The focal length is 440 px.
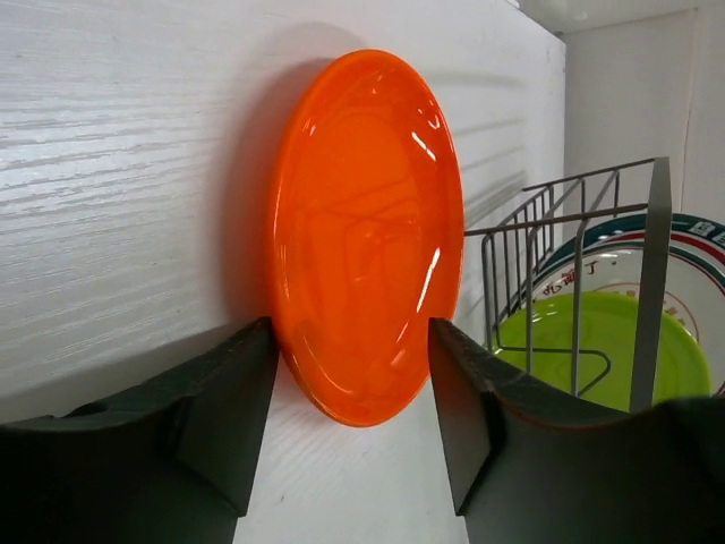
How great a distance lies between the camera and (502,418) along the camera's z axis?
70mm

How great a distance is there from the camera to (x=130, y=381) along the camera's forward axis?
109mm

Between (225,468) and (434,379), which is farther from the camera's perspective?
(434,379)

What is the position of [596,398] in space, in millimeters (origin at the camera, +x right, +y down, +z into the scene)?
(151, 78, 288)

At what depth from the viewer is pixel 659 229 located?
20.1cm

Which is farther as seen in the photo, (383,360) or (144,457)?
(383,360)

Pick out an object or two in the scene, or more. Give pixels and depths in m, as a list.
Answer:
- orange plate [369,228]: 0.183 m

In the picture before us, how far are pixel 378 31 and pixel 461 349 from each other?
14.7cm

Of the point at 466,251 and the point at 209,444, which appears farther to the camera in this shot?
the point at 466,251

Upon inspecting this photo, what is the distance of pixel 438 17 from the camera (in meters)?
0.23

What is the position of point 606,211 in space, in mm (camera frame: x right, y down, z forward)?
(128, -36, 235)

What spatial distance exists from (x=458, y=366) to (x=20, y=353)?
91 millimetres

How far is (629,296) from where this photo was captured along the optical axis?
0.27 meters

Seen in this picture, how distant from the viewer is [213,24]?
12.0 cm

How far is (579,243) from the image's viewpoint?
22.4 cm

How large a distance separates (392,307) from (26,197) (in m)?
0.14

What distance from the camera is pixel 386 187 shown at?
190 mm

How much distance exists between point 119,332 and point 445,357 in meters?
0.08
